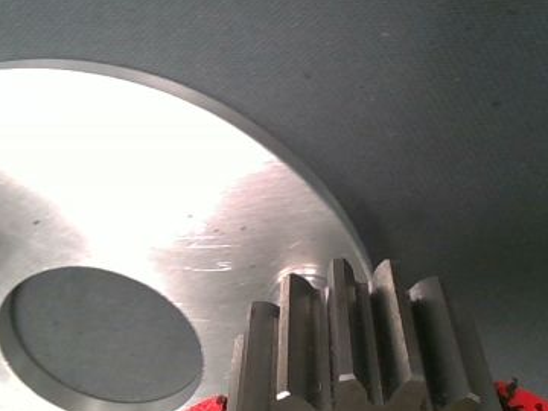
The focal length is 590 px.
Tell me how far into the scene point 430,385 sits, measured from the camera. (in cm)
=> Estimated at 8cm.
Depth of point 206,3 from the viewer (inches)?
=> Close to 4in.
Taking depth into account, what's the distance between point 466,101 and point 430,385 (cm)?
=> About 6cm.
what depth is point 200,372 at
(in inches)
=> 6in from the camera.
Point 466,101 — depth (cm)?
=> 12cm, roughly.
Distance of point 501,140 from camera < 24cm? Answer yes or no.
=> yes
